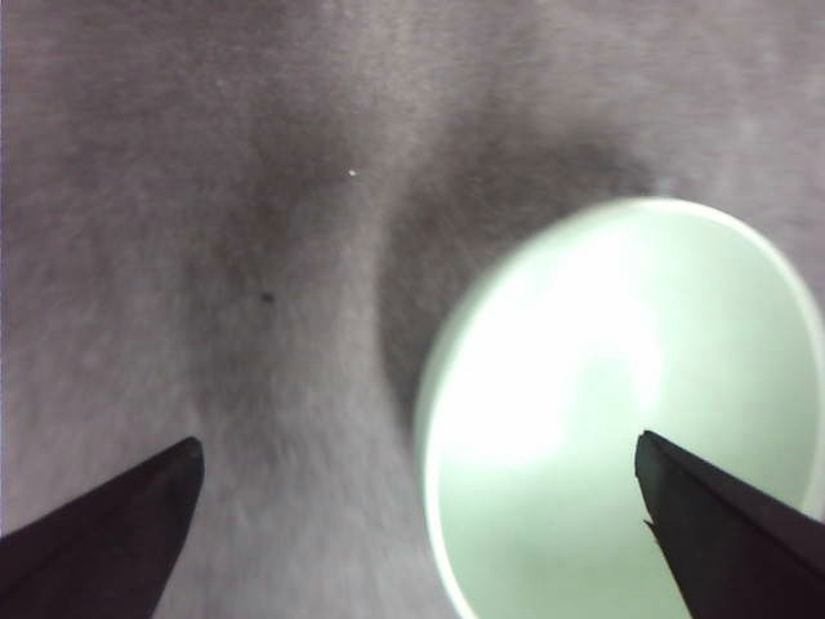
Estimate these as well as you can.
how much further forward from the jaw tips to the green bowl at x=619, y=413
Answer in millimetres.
Something like 90 millimetres.

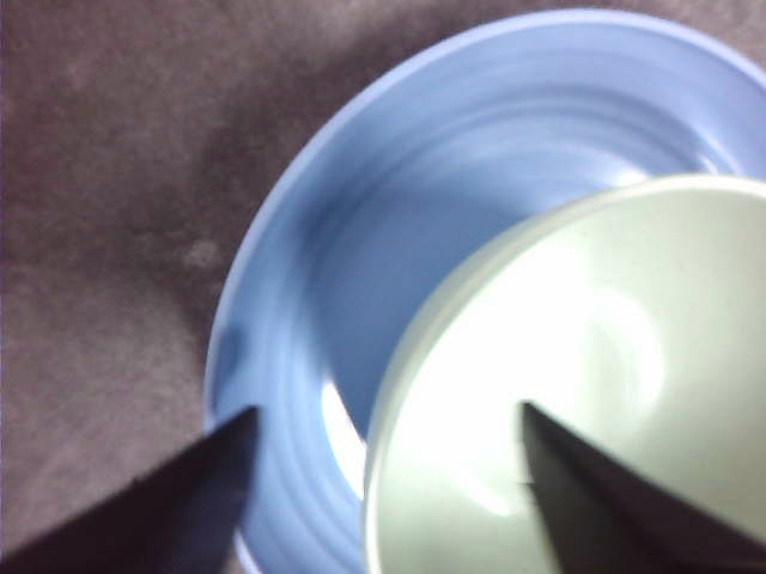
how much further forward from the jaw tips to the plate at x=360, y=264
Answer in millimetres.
Something like 41 millimetres.

